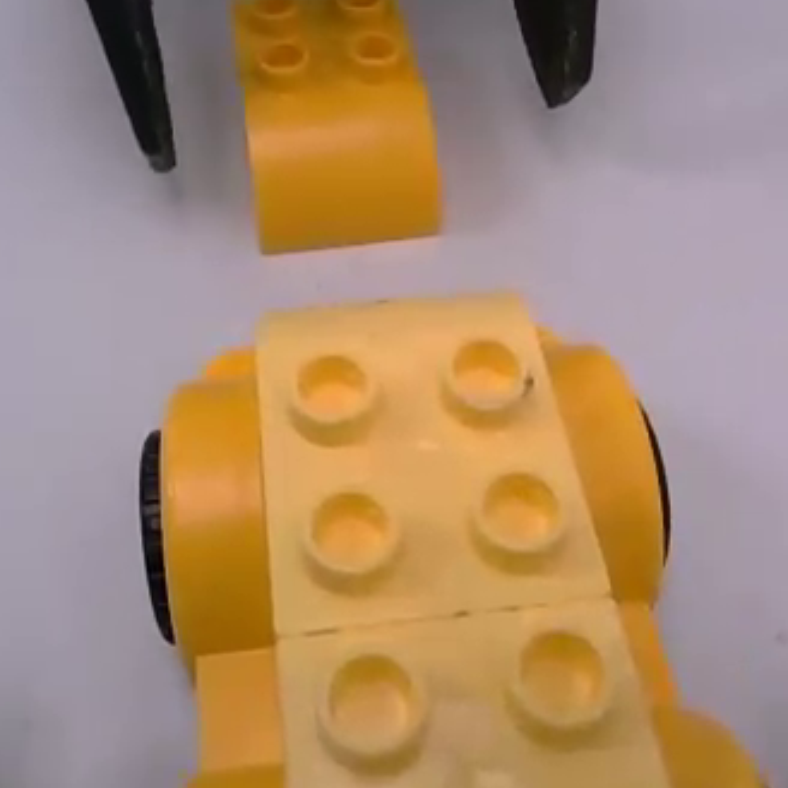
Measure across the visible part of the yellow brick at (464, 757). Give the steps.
Actual span ≈ 3.1 cm
Edge pixels: (287, 769), (656, 746)
Apparent span = √((656 - 287)² + (769 - 746)²) = 370 px
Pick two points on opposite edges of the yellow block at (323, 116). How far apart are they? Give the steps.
Actual span ≈ 3.2 cm
Edge pixels: (245, 126), (428, 103)
Apparent span = √((428 - 245)² + (126 - 103)²) = 184 px
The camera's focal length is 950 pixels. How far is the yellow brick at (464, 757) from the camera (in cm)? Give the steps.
Depth = focal length × actual span / apparent span = 950 × 3.1 / 370 = 8.0 cm
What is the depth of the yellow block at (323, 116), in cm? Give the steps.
Depth = focal length × actual span / apparent span = 950 × 3.2 / 184 = 16.5 cm
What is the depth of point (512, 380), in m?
0.103
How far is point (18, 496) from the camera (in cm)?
13.7
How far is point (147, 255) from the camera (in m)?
0.167
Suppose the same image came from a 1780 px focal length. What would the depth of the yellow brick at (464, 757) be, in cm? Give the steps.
Depth = focal length × actual span / apparent span = 1780 × 3.1 / 370 = 14.9 cm
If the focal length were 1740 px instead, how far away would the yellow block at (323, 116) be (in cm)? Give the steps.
Depth = focal length × actual span / apparent span = 1740 × 3.2 / 184 = 30.3 cm
